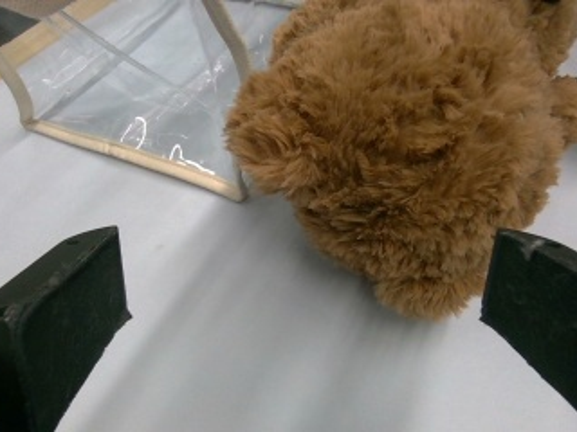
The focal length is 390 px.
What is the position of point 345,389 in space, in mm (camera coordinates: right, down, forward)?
(28, 86, 195)

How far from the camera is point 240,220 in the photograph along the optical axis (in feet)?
0.837

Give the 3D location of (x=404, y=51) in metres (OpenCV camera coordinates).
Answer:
(0.044, -0.062, 0.149)

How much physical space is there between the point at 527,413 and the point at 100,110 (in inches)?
13.88

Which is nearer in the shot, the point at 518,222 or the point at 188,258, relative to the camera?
the point at 518,222

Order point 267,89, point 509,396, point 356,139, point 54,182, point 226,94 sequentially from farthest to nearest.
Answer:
1. point 226,94
2. point 54,182
3. point 509,396
4. point 267,89
5. point 356,139

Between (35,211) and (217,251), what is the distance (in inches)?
5.40

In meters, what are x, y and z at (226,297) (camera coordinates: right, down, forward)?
(-0.036, 0.047, 0.225)

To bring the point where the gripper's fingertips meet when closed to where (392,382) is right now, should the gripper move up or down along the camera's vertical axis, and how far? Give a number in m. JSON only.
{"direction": "down", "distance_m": 0.075}

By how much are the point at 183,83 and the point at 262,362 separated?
0.248 metres

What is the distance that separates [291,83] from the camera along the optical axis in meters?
0.171

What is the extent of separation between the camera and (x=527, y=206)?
0.168 m

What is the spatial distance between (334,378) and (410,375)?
38 mm

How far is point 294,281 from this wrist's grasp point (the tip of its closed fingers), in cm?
12.0

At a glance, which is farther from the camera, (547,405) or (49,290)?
(547,405)

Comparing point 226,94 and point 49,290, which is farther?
point 226,94

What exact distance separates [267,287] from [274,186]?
0.273 feet

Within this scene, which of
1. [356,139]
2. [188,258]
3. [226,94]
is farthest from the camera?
[226,94]

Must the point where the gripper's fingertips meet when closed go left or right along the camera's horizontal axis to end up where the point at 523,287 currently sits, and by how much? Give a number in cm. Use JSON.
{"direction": "right", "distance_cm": 4.2}

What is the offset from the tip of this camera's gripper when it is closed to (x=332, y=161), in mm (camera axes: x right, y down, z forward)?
(14, -29, 44)

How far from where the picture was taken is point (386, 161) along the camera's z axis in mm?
147

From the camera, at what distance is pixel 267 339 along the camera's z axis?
211mm

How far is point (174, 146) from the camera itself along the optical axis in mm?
295

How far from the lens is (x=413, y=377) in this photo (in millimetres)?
198

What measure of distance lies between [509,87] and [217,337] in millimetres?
177

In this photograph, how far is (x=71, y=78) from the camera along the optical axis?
349mm

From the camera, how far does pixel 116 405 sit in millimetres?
192
